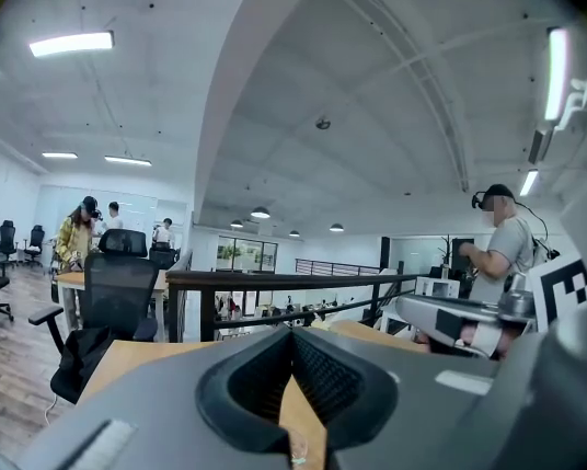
I'm trying to figure out how much farther back the point at (334, 220) is than the railing located at (275, 284). Any idea (m)?
6.04
Quick check: how far is the point at (334, 220) from the railing located at (275, 284) (m)?
6.37
How far is the point at (292, 130) to the point at (427, 151) (m)?
2.96
Is the point at (292, 130) out past 1 metre from the camera? Write 1 for yes and 0 for no.
1
How far off is the point at (284, 196) from whoever took this picture (m)?
6.36
